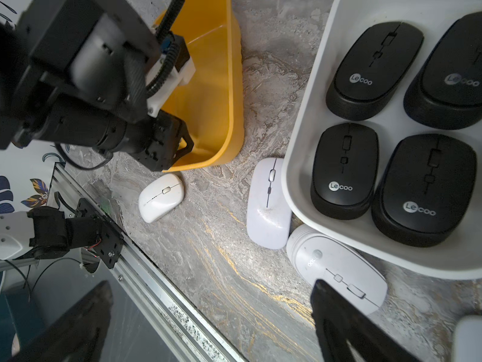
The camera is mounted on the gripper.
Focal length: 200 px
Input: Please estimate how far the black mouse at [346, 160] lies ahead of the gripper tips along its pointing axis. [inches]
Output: 5.2 inches
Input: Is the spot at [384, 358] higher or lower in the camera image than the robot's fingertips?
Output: lower
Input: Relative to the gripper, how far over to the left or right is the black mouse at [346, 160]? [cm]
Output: right: 13.6 centimetres
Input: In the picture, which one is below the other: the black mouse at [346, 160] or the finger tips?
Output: the finger tips
